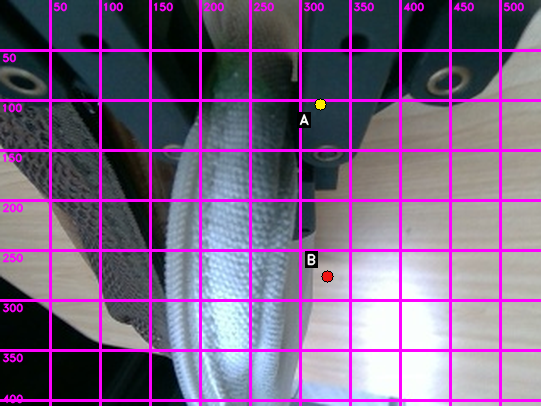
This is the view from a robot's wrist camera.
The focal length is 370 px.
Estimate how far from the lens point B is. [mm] It's about 283 mm away.
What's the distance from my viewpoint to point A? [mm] 63 mm or so.
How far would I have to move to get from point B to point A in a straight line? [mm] roughly 235 mm
